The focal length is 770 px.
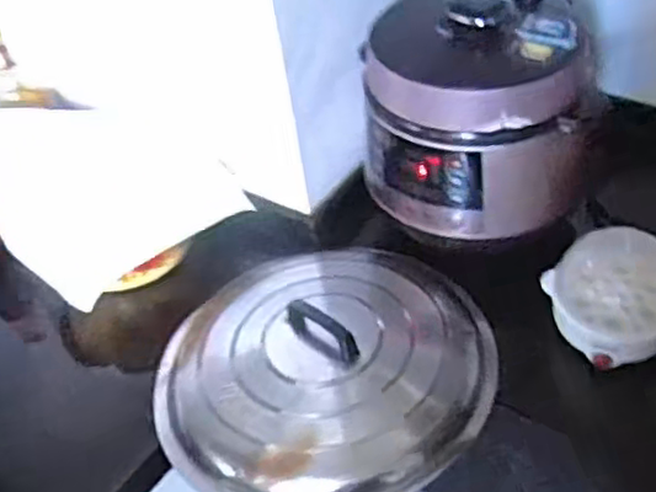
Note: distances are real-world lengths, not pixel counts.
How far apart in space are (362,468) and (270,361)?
0.525 ft

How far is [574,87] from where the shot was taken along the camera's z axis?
90.5cm

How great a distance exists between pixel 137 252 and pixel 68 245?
8.0 centimetres

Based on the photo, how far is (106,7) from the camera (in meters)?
1.134

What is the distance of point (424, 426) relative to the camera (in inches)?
34.59

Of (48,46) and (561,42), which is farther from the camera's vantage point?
(48,46)

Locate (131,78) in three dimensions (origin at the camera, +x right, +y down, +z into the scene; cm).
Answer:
(-29.1, -25.4, 120.1)

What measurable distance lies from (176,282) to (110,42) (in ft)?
1.204

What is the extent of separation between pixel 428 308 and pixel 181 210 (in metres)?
0.352

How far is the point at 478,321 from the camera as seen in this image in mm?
918

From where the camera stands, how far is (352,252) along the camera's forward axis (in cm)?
107.5

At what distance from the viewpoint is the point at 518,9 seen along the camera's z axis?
0.899m

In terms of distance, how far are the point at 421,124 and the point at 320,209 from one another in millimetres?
201

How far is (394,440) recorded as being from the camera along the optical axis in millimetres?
879

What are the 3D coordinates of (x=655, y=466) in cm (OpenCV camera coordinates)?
(46.4, 31.3, 104.4)

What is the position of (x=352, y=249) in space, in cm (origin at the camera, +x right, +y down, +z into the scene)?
(3.8, 0.4, 109.0)

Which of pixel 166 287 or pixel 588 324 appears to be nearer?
pixel 588 324

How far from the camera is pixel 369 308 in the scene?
904 millimetres

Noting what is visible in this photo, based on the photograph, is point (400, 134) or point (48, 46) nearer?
point (400, 134)

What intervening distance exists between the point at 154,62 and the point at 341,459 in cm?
66.0

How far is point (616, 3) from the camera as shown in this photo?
1057 millimetres
